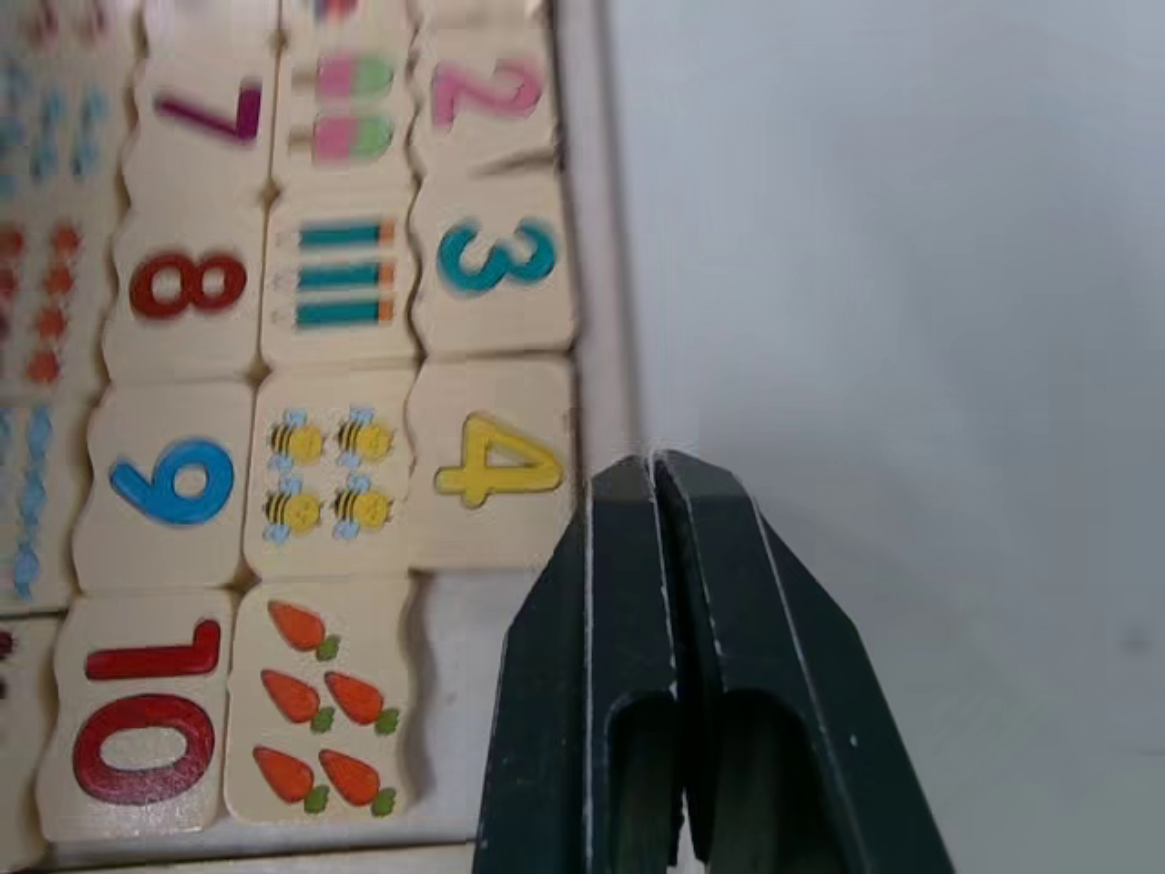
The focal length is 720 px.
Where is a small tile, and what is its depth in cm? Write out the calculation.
Position in the image: (131, 765)
Endpoints: (125, 836), (142, 596)
Span in pixels = √((142 - 125)² + (836 - 596)²) = 241 px
Physical span ≈ 3.5 cm
Depth = focal length · physical span / span in pixels = 720 · 3.5 / 241 = 10.5 cm
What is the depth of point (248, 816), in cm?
10.4
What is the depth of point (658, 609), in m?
0.065
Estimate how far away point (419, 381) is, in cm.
12.2
